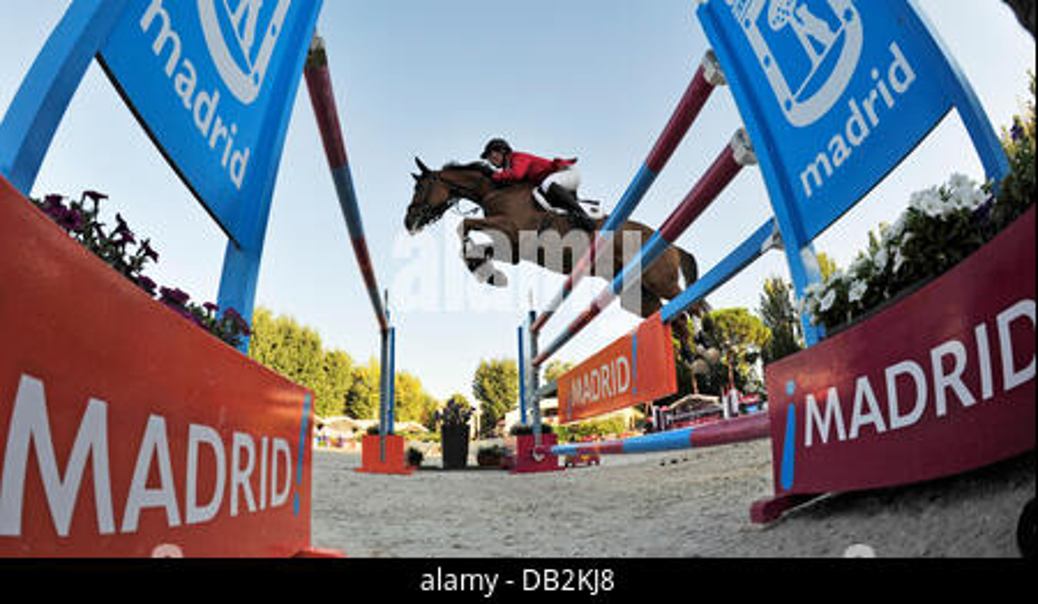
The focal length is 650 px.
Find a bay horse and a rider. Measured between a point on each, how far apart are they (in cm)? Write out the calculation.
Bay horse: pixel (545, 238), depth: about 446.8 cm
Rider: pixel (540, 176), depth: about 458.0 cm
Gap across the image: about 45.2 cm
Depth gap = 458.0 - 446.8 = 11.2 cm
Total distance = sqrt(gap across the image^2 + depth gap^2) = sqrt(45.2^2 + 11.2^2) = 46.6 cm
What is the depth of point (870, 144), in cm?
167.9
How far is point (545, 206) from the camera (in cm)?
449.9
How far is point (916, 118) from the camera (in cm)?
155.4
